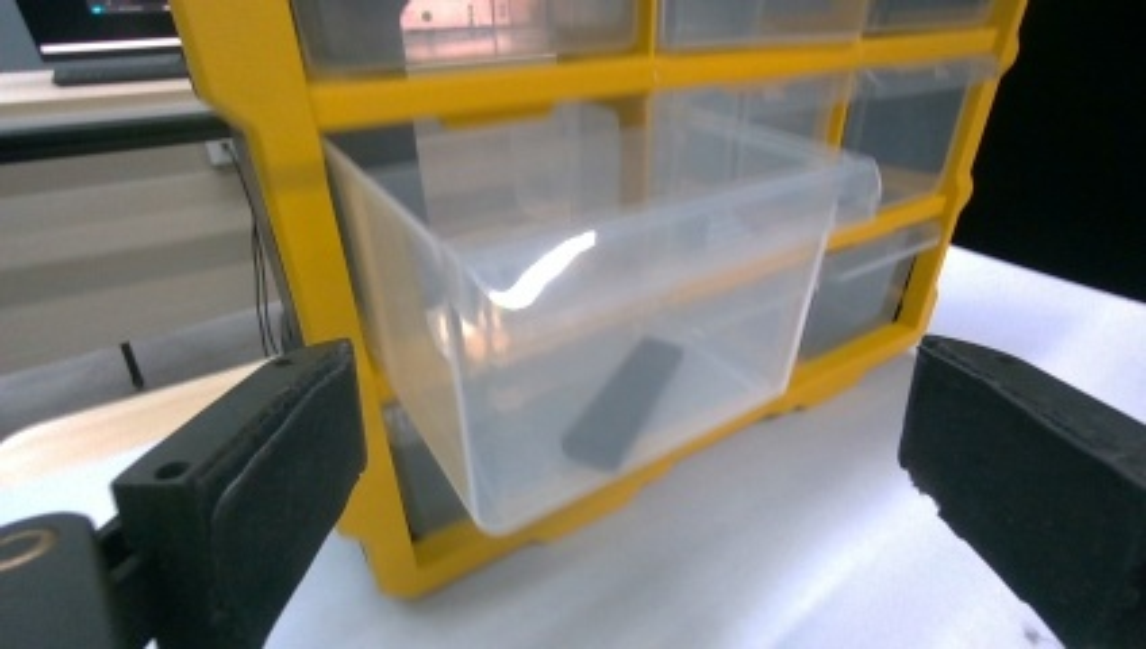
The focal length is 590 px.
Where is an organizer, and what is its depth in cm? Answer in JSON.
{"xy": [582, 306], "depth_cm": 13.7}
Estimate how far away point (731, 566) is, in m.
0.28
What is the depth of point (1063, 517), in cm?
6.7
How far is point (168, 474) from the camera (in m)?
0.06
